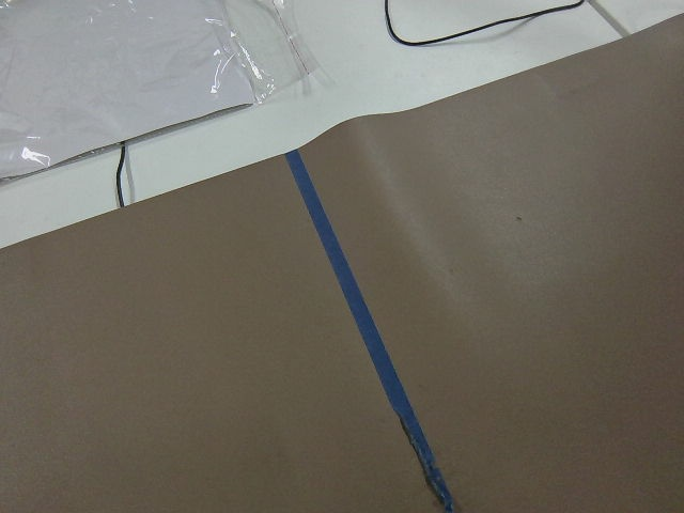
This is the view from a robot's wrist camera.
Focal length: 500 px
Input: Please report the distance between the lens and the plastic sheet at <118, 65>. In mm, please. Roughly is fine. Reply in plain English.
Output: The camera is separated from the plastic sheet at <118, 65> by 572 mm.
Input: Pixel <473, 291> — depth in mm? Roughly is fine. Reply in plain English.
Output: As far as I can tell, pixel <473, 291> is 306 mm from the camera.
Input: Distance of pixel <628, 42> from camera < 600 mm? True or false?
Output: true
Input: Distance of pixel <461, 165> from the lens in mm? Roughly is fine. Reply in plain English.
Output: Pixel <461, 165> sits 350 mm from the camera.
Input: Is pixel <134, 44> less than 1000 mm away from where the picture was taken? True or false?
Output: true
Input: Taking pixel <445, 370> as the reference, how far behind it is pixel <228, 221> in depth in mm? Roughly is fine. Reply in plain English.
Output: The distance from the camera to pixel <228, 221> minus the distance to pixel <445, 370> comes out to 58 mm.
Input: Estimate the distance between the camera and pixel <66, 457>. In mm, please. Roughly is fine. Reply in plain English.
Output: In camera coordinates, pixel <66, 457> has a depth of 278 mm.
Input: Could you tell me how far apart the plastic sheet at <118, 65> and pixel <461, 165> really are in mm? Roughly is fine. Reply in plain English.
Output: The straight-line distance between the plastic sheet at <118, 65> and pixel <461, 165> is 437 mm.
